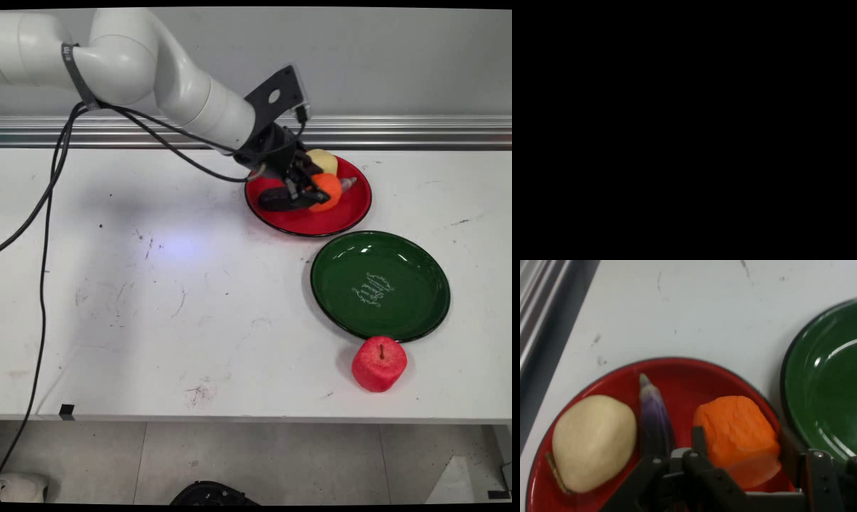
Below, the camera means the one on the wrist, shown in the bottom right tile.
Guess how far the orange chunk at 736,435 is from the lens.
A) 18 centimetres
B) 29 centimetres
C) 11 centimetres
D) 7 centimetres
Answer: A
What depth does the camera see the eggplant at 654,417 at?
A) 30 centimetres
B) 16 centimetres
Answer: A
Along the viewing direction, how far away is the red plate at 693,378?
A) 33 centimetres
B) 14 centimetres
C) 21 centimetres
D) 51 centimetres
Answer: A
Checking: how far is the spot at 576,274 from my camera right now?
A) 48 centimetres
B) 78 centimetres
Answer: A
Depth reading at the green plate at 825,392?
A) 64 centimetres
B) 31 centimetres
Answer: B
